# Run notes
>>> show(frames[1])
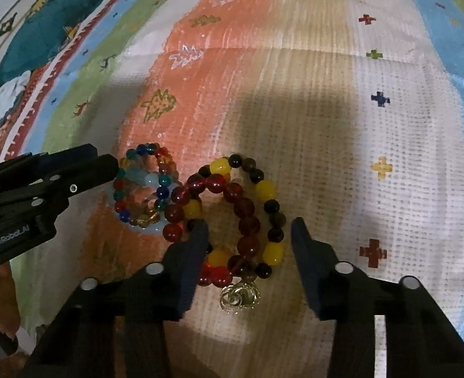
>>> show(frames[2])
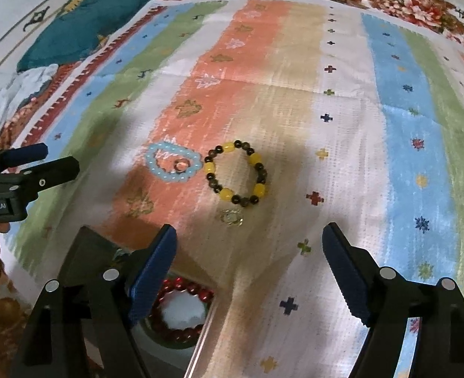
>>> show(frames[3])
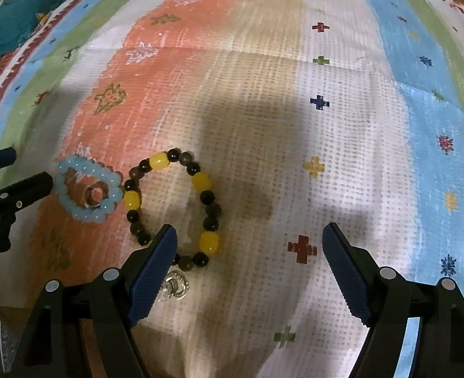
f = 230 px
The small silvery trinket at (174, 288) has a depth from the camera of 13.7 cm.
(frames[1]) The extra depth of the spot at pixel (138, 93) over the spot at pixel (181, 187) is 6.1 cm.
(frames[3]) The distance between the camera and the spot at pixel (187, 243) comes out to 14.6 cm.
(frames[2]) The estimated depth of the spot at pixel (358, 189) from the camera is 22.4 cm.
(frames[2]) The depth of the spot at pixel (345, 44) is 35.0 cm.
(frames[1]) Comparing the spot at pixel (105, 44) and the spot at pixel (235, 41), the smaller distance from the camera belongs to the spot at pixel (235, 41).
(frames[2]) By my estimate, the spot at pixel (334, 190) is 23.0 cm from the camera.
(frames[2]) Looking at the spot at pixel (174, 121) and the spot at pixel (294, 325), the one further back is the spot at pixel (174, 121).
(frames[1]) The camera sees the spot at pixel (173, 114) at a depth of 18.9 cm.
